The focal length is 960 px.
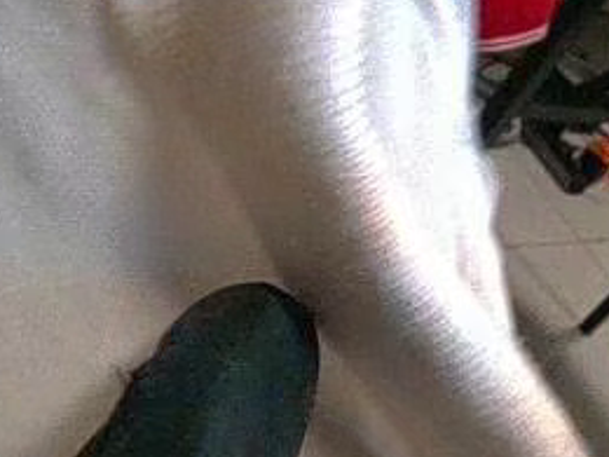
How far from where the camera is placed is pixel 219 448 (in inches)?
2.82

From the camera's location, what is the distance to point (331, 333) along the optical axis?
100 mm

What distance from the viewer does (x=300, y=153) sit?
0.099m

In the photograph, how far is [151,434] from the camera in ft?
0.234

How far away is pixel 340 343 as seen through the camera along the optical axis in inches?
3.92

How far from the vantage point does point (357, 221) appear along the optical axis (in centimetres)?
9.3

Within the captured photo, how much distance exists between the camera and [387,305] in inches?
3.65

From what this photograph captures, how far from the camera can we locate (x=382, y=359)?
0.095 metres
